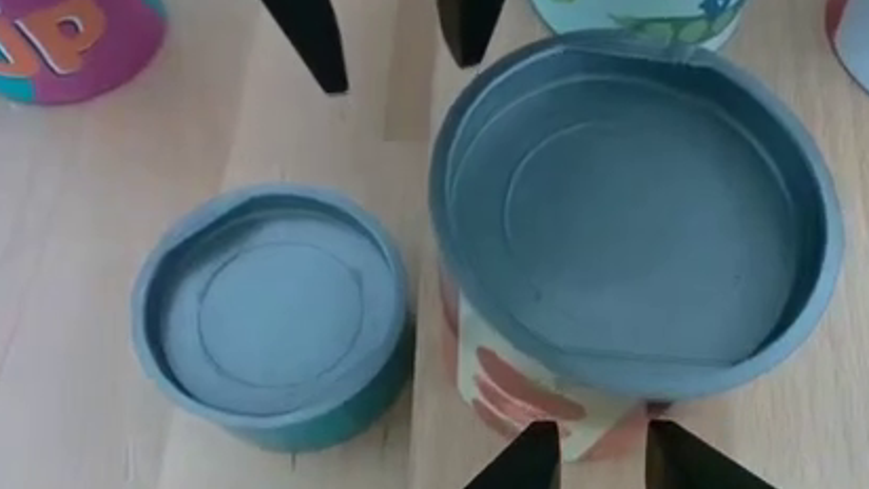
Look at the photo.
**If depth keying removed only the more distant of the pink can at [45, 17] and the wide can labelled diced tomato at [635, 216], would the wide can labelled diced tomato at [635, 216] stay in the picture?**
yes

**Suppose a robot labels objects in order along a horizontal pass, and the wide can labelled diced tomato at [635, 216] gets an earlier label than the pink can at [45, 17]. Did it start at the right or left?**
right

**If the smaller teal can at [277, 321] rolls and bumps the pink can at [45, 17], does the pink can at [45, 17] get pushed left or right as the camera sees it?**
left

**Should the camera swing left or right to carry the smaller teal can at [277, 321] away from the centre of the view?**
right

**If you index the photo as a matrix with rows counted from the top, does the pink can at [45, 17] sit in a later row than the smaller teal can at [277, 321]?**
no

